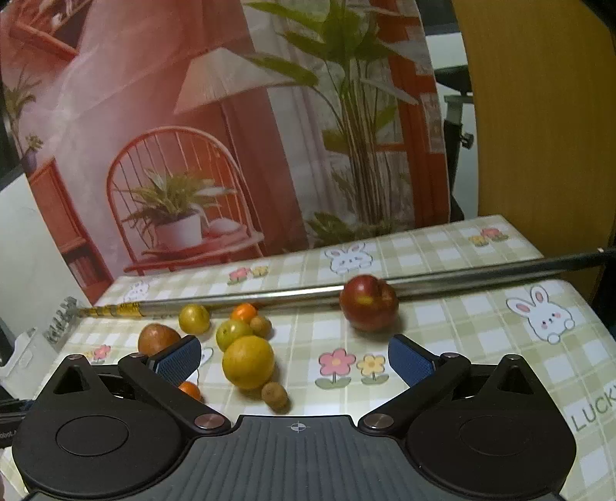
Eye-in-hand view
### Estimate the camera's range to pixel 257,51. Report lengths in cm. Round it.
Roughly 49 centimetres from the viewpoint.

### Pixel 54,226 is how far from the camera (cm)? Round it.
Its depth is about 70 centimetres.

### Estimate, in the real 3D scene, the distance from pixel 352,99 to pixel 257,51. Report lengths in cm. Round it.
23 centimetres

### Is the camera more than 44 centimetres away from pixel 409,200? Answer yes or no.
yes

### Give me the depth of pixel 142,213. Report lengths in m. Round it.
Its depth is about 0.70 metres.

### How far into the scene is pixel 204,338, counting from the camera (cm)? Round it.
I'd say 40 centimetres.

